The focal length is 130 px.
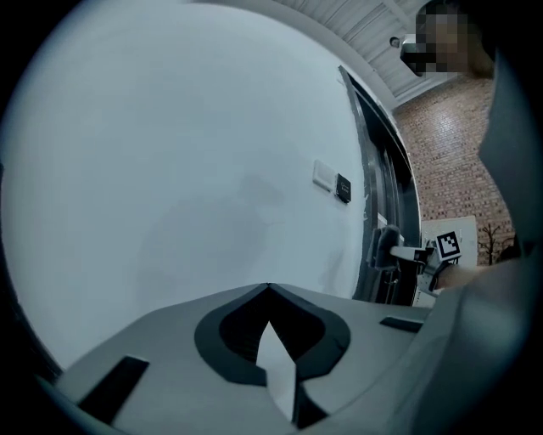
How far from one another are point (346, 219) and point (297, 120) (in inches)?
15.69

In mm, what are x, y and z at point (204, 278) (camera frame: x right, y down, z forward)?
(-135, 128, 222)

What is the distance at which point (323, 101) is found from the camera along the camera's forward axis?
511mm

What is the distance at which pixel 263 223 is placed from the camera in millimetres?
291

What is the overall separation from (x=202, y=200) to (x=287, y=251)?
22.4cm

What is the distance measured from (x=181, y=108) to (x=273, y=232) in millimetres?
399

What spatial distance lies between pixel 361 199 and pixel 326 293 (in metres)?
0.409

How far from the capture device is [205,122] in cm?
25.7

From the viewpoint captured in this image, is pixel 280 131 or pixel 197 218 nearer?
pixel 197 218

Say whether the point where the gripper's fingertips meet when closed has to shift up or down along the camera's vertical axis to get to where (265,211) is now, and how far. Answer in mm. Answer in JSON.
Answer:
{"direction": "up", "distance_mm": 60}

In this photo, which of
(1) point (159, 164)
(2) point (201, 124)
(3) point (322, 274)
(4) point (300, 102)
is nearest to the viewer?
(1) point (159, 164)

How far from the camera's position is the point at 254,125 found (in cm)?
31.6

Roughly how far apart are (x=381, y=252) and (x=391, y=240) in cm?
4.3

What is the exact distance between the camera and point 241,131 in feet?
0.972

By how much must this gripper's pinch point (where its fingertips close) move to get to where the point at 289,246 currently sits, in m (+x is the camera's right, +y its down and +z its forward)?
(0.034, 0.028, 0.203)

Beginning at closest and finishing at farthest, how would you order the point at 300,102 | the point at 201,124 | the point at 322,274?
1. the point at 201,124
2. the point at 322,274
3. the point at 300,102

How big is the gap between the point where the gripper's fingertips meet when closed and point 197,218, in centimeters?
20.5

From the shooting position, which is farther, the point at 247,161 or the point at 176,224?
the point at 247,161

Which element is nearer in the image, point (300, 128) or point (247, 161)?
point (247, 161)

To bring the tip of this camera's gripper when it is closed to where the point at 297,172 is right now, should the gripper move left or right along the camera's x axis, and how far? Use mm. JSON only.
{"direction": "right", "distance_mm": 62}

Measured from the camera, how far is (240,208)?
27.4 cm

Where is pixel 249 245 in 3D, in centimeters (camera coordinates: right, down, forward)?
(-5.0, 6.9, 27.1)

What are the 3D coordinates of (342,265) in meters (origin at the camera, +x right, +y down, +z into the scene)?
(0.237, 0.176, 0.390)

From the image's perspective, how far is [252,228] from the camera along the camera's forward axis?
0.279m

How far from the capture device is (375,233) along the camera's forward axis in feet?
0.991

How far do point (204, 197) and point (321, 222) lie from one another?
12.59 inches

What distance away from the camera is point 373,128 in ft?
3.649
